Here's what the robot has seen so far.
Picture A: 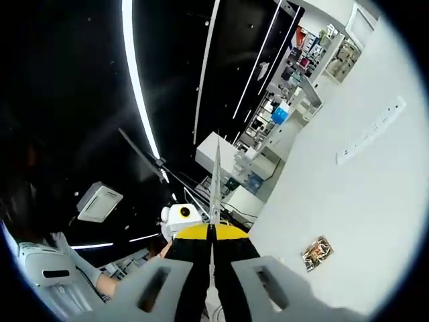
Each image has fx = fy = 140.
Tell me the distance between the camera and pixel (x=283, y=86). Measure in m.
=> 4.41
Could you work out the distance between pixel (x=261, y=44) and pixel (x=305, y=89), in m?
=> 3.36
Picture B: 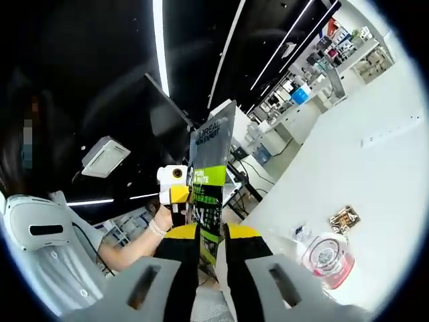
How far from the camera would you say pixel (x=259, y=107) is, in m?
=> 5.44
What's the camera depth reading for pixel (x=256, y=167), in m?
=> 2.13
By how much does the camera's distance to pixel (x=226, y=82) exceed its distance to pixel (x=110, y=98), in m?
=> 2.14
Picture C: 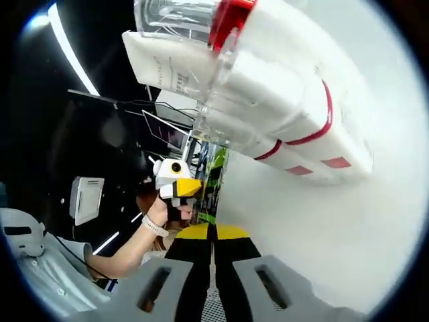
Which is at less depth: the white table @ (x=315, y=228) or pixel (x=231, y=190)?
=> white table @ (x=315, y=228)
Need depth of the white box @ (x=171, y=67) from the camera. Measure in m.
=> 0.08
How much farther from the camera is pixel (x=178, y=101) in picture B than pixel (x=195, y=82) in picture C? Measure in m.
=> 2.91
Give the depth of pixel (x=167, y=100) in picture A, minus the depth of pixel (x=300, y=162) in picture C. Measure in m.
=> 2.43
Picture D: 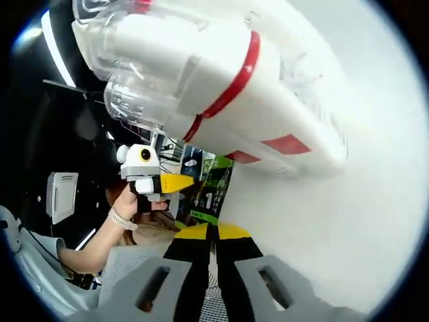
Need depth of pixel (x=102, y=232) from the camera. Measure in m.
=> 0.22
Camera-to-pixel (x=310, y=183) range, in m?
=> 0.07
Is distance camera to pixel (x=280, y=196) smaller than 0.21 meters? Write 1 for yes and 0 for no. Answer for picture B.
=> 0
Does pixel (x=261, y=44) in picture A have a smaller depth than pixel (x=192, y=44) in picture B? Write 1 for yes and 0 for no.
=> 0
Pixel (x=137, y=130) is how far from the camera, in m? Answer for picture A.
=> 2.26
